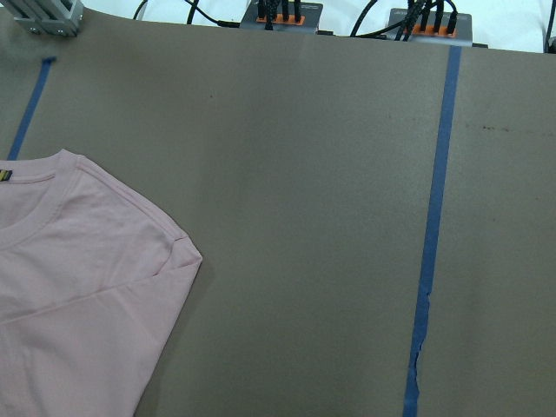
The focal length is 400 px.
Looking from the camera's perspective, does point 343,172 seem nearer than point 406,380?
No

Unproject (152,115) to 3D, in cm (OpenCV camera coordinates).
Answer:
(-12.2, -8.9, 38.9)

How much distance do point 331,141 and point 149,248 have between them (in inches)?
7.32

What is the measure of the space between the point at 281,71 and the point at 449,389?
0.303 m

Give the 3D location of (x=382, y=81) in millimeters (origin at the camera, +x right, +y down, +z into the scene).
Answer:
(94, -115, 366)

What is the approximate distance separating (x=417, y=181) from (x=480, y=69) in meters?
0.119

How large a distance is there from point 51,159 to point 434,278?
1.197 ft

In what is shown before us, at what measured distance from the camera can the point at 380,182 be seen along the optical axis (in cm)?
34.1

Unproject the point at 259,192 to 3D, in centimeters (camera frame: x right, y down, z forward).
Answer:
(-1.7, -1.3, 35.3)

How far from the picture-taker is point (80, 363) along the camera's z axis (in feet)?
1.089

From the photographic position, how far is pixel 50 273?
35.8cm

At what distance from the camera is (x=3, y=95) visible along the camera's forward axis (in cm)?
41.8

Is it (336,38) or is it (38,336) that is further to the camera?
(336,38)

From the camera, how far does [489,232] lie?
0.319m

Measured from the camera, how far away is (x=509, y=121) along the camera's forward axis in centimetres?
34.0

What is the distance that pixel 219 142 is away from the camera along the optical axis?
0.372 meters

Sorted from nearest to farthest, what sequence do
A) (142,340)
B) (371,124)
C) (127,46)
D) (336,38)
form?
(142,340) → (371,124) → (336,38) → (127,46)

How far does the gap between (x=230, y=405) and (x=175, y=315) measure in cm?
8.2

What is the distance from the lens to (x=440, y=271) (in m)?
0.316

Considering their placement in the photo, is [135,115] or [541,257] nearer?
[541,257]

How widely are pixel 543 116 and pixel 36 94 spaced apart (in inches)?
18.90

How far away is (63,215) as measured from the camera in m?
0.372

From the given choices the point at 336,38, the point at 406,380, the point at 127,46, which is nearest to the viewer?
the point at 406,380
